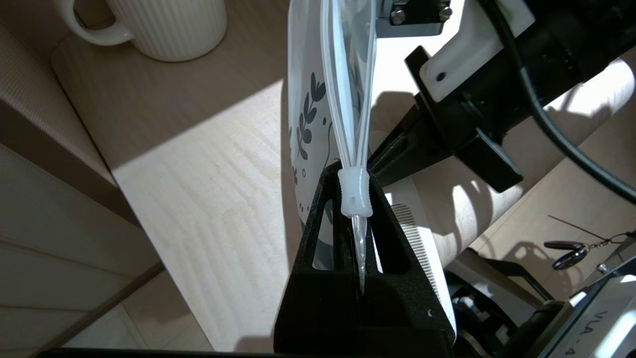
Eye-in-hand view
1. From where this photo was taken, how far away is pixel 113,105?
10.5 in
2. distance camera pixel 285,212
9.5 in
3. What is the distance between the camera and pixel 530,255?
41.9 in
